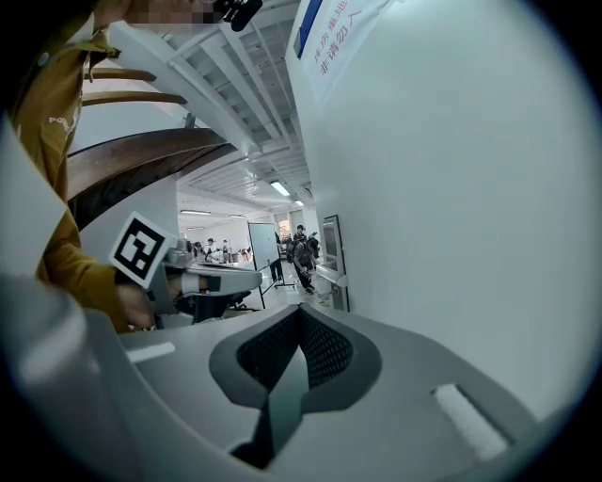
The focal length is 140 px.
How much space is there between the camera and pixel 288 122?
1389mm

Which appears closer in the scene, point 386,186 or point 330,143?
point 386,186

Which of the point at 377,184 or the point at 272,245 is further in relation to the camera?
the point at 272,245

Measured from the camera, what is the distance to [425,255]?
0.14 metres

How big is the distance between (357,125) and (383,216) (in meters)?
0.16

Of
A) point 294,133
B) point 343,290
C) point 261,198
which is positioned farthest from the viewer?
point 261,198

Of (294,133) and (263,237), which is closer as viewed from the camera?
(294,133)

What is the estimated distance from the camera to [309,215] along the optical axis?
12.925 ft

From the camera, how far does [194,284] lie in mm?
148

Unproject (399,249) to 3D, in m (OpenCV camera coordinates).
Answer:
(0.141, 0.017, 0.178)

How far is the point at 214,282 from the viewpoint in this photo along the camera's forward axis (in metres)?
0.16

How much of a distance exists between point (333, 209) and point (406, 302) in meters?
0.25

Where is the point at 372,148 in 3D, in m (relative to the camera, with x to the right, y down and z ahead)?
(0.111, -0.140, 0.186)

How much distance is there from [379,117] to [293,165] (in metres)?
3.02

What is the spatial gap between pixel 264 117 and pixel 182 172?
5.758 ft

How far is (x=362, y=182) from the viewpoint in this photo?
22.6 cm

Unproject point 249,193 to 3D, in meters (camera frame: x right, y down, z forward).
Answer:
(-1.325, -1.151, 3.466)

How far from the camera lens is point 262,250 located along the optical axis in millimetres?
2708

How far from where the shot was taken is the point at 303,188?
12.132ft

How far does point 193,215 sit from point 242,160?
7.546 ft

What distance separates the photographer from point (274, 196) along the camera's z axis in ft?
12.02

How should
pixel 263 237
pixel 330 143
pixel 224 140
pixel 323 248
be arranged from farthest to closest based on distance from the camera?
pixel 263 237 → pixel 224 140 → pixel 323 248 → pixel 330 143

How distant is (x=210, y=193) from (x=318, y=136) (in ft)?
11.48
